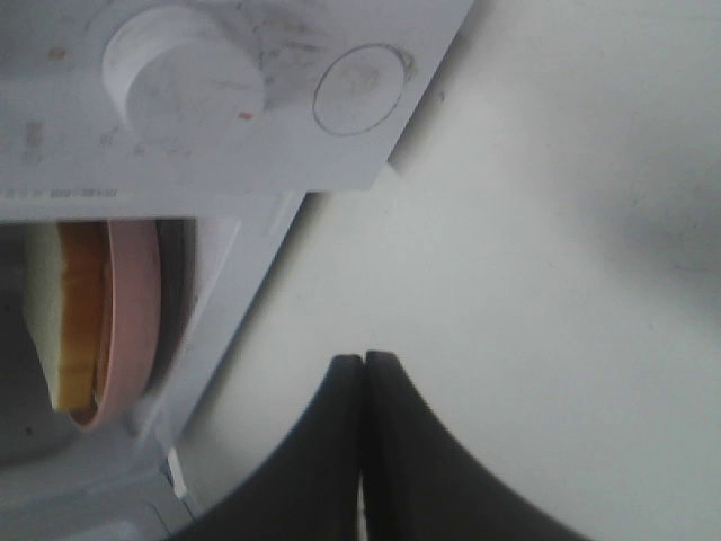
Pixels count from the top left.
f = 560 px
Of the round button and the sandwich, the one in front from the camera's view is the round button.
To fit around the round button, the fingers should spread 3.5 cm.
